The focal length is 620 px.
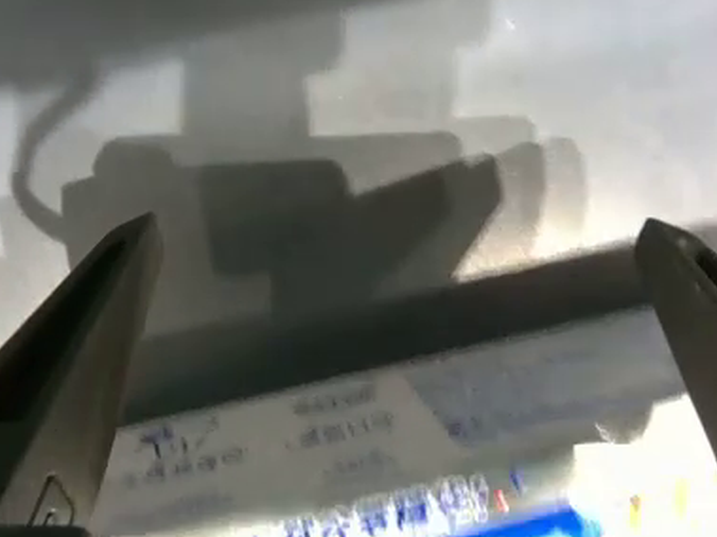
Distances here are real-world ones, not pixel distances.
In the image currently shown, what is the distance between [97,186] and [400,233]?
0.084 meters

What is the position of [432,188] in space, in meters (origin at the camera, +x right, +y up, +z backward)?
(0.021, 0.023, -0.178)

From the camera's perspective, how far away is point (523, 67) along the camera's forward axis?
0.175 metres

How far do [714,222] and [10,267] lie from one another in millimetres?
203

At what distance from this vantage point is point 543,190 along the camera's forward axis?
182 millimetres

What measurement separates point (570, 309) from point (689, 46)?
8.4 centimetres

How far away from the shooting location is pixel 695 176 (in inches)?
7.32

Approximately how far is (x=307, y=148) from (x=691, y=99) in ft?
0.373

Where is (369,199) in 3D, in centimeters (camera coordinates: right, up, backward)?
(0.3, 2.0, -17.7)

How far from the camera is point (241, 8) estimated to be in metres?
0.163

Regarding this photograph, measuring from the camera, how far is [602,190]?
0.185 m

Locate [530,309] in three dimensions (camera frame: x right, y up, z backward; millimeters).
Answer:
(52, -12, -188)

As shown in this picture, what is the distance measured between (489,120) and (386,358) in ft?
0.246

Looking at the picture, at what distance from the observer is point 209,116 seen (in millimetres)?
167

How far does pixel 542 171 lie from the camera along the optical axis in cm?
18.1

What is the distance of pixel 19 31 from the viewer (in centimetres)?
15.5

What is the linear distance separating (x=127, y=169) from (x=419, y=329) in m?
0.094

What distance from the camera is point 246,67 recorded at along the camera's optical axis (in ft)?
0.544
